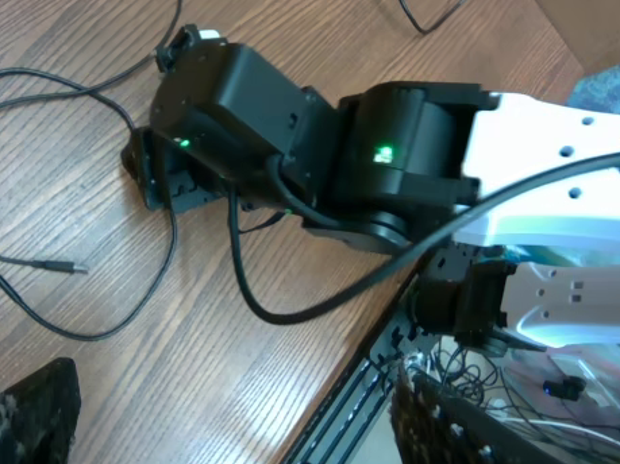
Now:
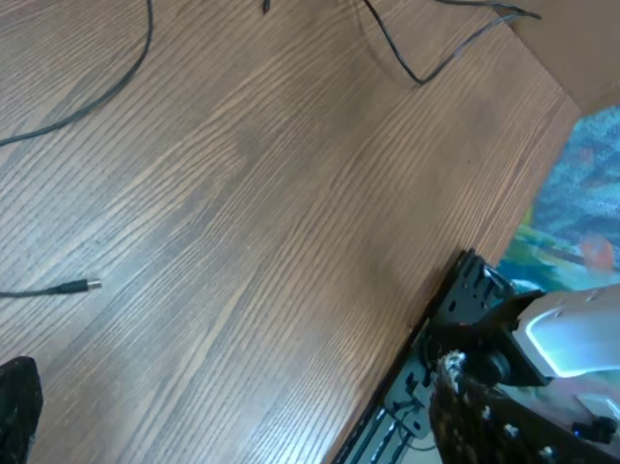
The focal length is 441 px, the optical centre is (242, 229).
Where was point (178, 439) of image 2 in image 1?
[164, 385]
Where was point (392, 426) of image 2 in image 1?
[375, 378]
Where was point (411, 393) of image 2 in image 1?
[396, 346]
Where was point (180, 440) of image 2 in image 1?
[166, 386]
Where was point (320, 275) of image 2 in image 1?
hidden
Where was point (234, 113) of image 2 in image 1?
hidden
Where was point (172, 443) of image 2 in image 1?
[157, 389]
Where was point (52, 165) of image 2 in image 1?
[33, 103]
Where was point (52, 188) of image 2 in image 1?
[34, 127]
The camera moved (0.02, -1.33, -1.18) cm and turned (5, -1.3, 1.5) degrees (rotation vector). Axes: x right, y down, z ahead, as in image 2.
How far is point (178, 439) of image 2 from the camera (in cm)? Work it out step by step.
In image 1: (164, 385)
Lens distortion: small
Corrected for the turn = (164, 385) rotated by (-5, 1.3, -1.5) degrees = (176, 431)
Shift in y = 431 - 439 = -8 px, too small to triangulate
Depth by eye ≈ 43.3 cm
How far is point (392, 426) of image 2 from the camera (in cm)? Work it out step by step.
In image 1: (375, 378)
Lens distortion: small
Corrected for the turn = (375, 378) rotated by (-5, 1.3, -1.5) degrees = (395, 420)
Shift in y = 420 - 426 = -6 px, too small to triangulate
Depth by eye ≈ 49.9 cm
